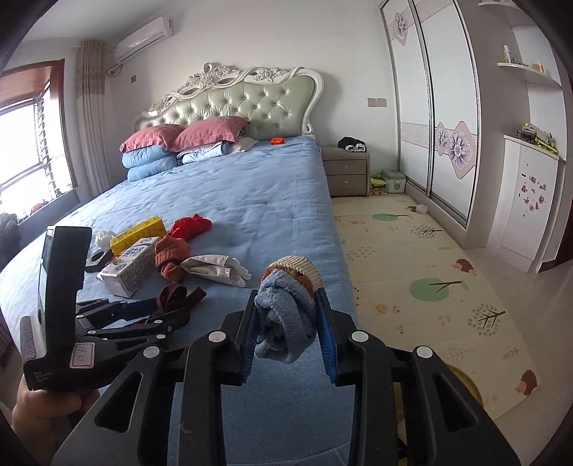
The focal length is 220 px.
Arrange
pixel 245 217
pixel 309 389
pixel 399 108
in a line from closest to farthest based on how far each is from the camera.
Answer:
pixel 309 389 → pixel 245 217 → pixel 399 108

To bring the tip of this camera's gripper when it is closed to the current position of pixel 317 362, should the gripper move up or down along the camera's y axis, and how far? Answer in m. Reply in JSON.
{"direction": "down", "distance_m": 0.060}

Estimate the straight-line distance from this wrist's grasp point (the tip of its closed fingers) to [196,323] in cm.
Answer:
12.6

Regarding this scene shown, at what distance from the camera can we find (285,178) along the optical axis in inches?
26.60

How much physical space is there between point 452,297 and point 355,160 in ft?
4.29

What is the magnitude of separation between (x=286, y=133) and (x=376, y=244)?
4.267 ft

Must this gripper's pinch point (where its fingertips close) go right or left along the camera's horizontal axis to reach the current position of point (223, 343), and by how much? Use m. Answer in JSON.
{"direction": "left", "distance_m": 0.024}

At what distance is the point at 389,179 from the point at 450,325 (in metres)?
1.54

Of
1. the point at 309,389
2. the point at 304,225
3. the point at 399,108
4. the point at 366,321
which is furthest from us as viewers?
the point at 399,108

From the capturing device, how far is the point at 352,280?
968mm

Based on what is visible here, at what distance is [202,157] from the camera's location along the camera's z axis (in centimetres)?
157.5

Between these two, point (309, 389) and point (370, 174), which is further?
point (370, 174)

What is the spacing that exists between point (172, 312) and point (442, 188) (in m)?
1.71

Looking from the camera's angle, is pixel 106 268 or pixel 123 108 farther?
pixel 123 108

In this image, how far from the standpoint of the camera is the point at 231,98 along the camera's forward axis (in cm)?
172.3

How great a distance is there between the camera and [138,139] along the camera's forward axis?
151.3 cm

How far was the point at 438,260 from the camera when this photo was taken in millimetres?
981

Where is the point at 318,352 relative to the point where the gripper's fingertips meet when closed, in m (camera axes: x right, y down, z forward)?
(0.026, 0.054, 0.033)

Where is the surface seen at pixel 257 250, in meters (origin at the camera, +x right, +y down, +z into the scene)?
(-0.042, 0.014, 0.325)

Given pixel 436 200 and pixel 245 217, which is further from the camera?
pixel 436 200

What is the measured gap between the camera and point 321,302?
0.11 m

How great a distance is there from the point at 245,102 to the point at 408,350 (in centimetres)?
216.2

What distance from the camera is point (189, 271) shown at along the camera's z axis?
0.858ft

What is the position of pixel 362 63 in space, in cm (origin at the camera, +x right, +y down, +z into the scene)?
(73.9, -169.5, 150.4)

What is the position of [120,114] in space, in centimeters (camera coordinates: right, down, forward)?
(-205.6, -157.5, 182.5)

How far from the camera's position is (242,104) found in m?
1.75

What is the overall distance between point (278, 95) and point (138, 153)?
1378 mm
